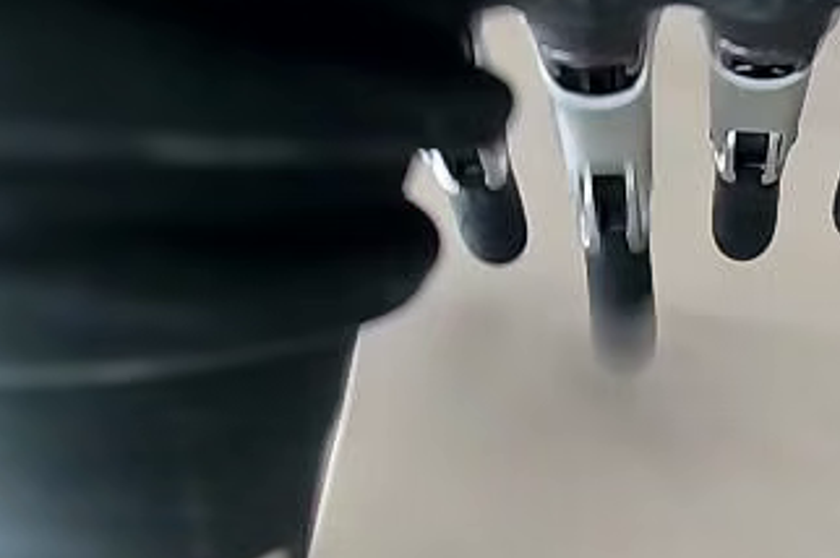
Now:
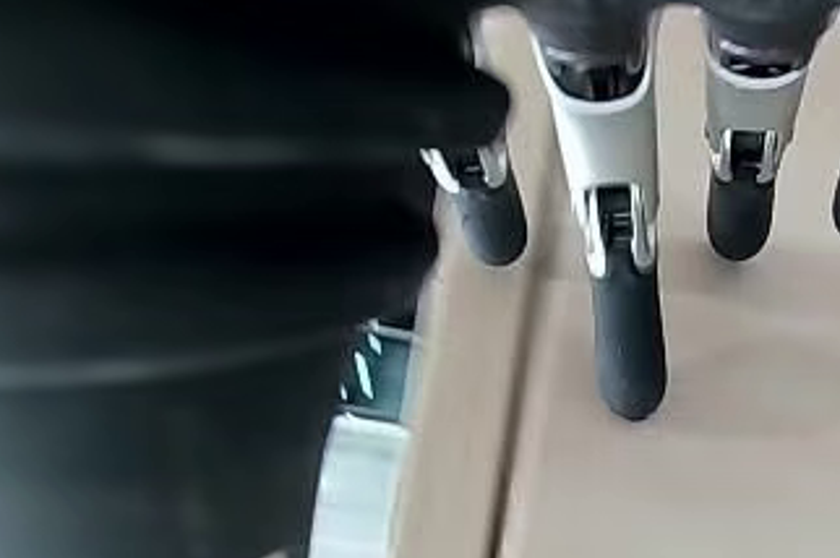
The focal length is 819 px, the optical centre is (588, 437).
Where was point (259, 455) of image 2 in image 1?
on the gripper
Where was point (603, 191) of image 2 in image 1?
on the gripper
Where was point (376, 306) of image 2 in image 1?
on the gripper
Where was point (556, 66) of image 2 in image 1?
on the gripper
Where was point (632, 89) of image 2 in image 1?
on the gripper
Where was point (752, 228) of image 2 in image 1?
on the gripper
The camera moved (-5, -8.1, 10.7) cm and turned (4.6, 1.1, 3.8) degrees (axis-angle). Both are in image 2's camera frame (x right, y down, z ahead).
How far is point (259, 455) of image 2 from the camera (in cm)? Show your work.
In image 1: it moves with the camera, so can't triangulate
Depth ≈ 6.0 cm
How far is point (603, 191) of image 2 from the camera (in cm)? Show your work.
In image 1: it moves with the camera, so can't triangulate
Depth ≈ 13.3 cm
